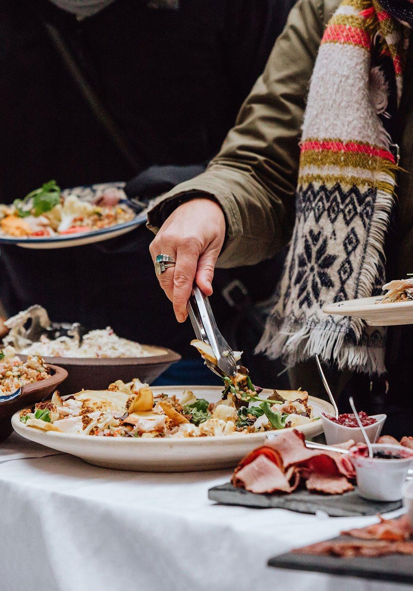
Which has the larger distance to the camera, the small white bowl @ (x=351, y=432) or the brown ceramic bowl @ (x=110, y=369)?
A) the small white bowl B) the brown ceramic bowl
B) the brown ceramic bowl

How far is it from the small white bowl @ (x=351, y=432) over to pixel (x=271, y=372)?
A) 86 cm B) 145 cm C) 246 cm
A) 86 cm

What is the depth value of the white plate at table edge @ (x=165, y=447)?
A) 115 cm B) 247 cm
A) 115 cm

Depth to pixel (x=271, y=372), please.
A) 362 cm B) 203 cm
B) 203 cm

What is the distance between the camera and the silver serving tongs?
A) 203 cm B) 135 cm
B) 135 cm

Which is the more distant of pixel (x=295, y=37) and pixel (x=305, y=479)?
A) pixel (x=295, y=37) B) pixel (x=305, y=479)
A) pixel (x=295, y=37)

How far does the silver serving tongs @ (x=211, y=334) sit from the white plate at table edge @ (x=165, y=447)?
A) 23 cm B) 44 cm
A) 23 cm

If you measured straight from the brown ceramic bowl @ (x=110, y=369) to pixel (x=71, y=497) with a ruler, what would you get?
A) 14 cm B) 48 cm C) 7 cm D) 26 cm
B) 48 cm

